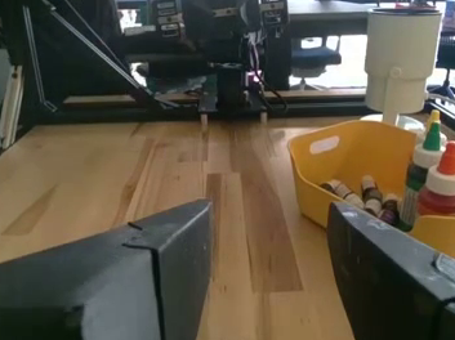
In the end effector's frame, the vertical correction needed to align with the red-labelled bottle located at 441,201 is 9.9 cm down.
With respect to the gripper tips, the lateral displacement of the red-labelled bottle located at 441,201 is 15.0 cm to the right.
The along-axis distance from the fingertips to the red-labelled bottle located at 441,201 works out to 19.5 cm.
